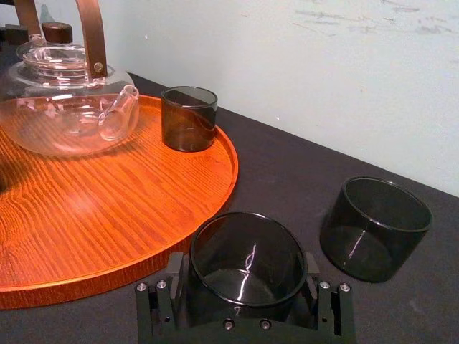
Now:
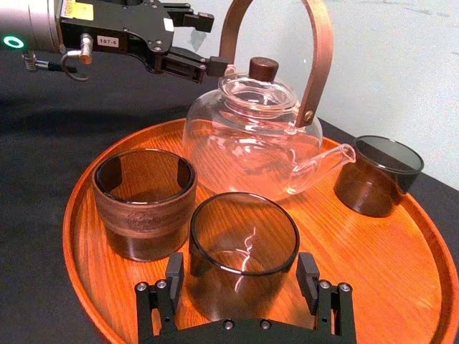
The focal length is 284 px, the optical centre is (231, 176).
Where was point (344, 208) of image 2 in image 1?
[168, 151]
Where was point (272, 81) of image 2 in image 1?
[70, 42]
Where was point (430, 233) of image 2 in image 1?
[231, 152]
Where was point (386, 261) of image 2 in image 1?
[193, 181]
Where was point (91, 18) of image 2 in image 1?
out of view
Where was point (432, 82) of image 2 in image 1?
[238, 42]
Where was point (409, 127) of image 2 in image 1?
[233, 83]
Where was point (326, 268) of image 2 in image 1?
[137, 194]
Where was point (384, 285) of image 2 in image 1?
[185, 197]
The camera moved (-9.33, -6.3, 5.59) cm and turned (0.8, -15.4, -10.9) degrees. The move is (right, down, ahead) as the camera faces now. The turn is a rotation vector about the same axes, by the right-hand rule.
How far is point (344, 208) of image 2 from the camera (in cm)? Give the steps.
In image 1: (168, 151)
Lens distortion: small
Without the rotation = (168, 151) rotated by (-0.8, 15.4, 10.9) degrees = (250, 151)
Parallax in x = 250 - 344 = -94 px
Pixels from centre = 250 - 231 = 19 px
Depth = (focal length * move right - pixels from centre * move ahead) / parallax = (284 * (-9.33) - 19 * 5.59) / (-94) = (-2649.72 - 106.21) / (-94) = -2755.93 / (-94) = 29.3 cm
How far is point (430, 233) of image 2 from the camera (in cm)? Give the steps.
In image 1: (231, 152)
Lens distortion: small
Without the rotation = (231, 152) rotated by (-0.8, 15.4, 10.9) degrees = (313, 163)
Parallax in x = 313 - 430 = -117 px
Pixels from centre = 313 - 231 = 82 px
Depth = (focal length * move right - pixels from centre * move ahead) / parallax = (284 * (-9.33) - 82 * 5.59) / (-117) = (-2649.72 - 458.38) / (-117) = -3108.1 / (-117) = 26.6 cm
